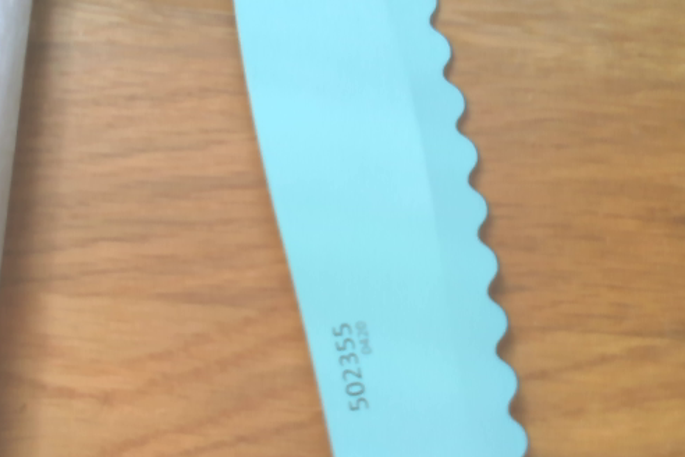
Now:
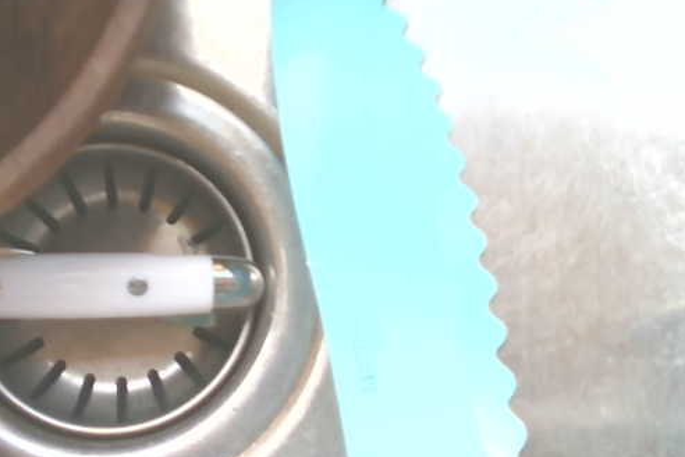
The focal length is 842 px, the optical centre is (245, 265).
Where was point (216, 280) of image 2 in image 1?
out of view
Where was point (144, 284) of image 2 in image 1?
out of view
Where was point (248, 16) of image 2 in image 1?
out of view
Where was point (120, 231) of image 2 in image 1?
out of view
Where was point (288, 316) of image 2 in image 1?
out of view
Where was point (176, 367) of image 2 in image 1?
out of view
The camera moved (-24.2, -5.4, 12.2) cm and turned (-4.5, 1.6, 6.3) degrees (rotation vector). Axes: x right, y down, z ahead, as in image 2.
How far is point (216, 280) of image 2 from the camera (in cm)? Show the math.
In image 1: out of view, so can't triangulate
Estimated depth ≈ 21.2 cm
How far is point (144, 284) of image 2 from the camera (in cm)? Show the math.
In image 1: out of view, so can't triangulate
Estimated depth ≈ 20.8 cm
